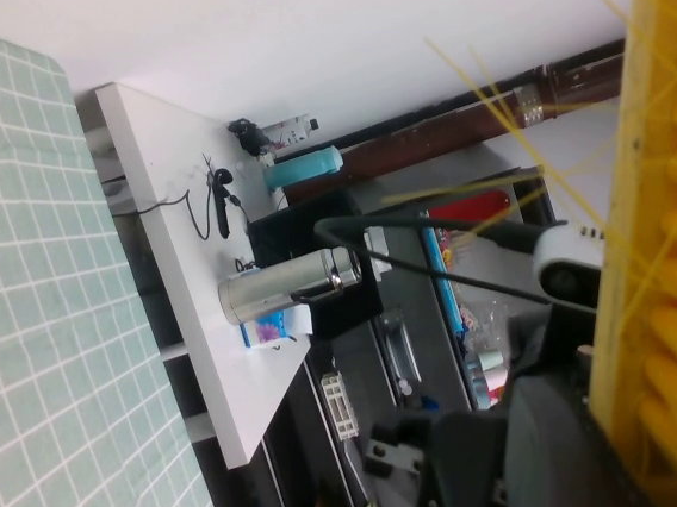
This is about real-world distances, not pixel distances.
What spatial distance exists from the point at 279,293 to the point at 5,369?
692mm

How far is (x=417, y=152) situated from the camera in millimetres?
2980

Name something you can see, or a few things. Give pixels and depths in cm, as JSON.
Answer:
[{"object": "white shelf", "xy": [202, 315], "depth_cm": 112.2}]

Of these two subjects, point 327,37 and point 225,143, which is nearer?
point 327,37

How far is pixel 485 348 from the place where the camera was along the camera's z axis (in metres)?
2.88

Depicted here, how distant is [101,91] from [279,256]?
31.22 inches

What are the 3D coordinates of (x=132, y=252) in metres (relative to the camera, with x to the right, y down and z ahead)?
(-0.314, -0.001, 1.101)

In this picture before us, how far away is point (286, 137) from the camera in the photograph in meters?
2.01

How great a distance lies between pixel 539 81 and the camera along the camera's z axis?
2759 millimetres

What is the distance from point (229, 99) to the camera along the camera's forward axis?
1506 millimetres

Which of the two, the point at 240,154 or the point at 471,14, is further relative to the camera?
the point at 240,154

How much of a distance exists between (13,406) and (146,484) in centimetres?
22.7

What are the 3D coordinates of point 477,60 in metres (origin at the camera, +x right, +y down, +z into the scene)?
(0.397, -0.555, 2.068)

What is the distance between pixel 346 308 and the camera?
6.615 ft

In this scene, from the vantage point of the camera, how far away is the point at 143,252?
1.10 m

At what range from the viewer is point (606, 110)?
9.374 ft

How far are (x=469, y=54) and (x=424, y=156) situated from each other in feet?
3.44

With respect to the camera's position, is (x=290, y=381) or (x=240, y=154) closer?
(x=290, y=381)
